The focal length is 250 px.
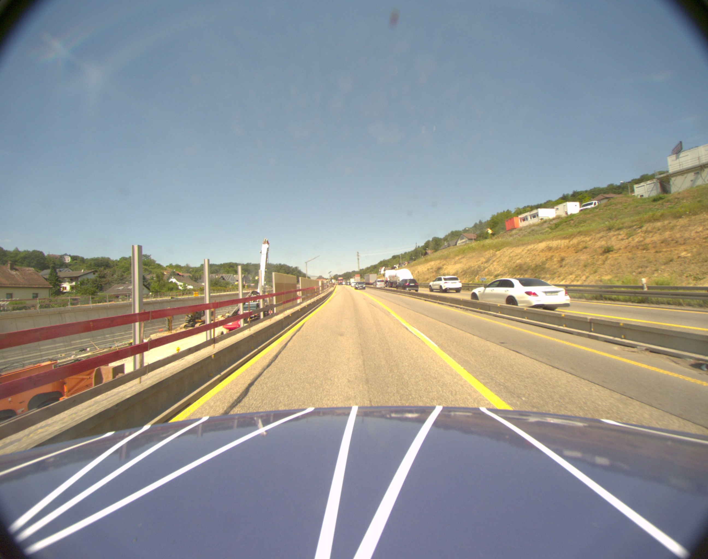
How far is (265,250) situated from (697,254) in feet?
157

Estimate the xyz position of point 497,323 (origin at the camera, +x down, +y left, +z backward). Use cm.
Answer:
(147, -509, -891)

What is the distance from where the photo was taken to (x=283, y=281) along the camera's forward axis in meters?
33.6

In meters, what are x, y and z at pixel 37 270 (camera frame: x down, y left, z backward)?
(-2.61, 68.96, -53.95)

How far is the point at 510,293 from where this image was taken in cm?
1074

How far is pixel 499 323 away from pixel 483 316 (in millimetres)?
1245

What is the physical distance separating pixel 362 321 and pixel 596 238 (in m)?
26.7

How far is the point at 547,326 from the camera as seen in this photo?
7115 mm

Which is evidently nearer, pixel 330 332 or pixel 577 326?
pixel 577 326

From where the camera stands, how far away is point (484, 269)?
35623mm

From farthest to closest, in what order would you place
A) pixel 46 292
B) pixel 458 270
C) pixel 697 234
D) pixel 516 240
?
pixel 46 292 > pixel 458 270 > pixel 516 240 > pixel 697 234

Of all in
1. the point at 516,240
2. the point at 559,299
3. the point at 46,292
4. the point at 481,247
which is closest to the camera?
the point at 559,299

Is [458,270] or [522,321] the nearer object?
[522,321]

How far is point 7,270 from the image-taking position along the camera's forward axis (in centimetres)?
4920

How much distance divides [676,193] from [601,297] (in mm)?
32504

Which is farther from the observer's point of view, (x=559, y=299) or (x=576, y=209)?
(x=576, y=209)

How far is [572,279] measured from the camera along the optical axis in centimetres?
2015

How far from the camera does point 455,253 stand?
57193mm

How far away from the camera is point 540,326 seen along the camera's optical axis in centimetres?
731

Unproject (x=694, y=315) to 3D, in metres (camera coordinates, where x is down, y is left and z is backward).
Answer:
(1.24, -12.61, -9.24)

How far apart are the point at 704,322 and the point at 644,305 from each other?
13.6 ft

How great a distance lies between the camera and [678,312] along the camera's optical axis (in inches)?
387

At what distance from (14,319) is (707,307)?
46010 mm
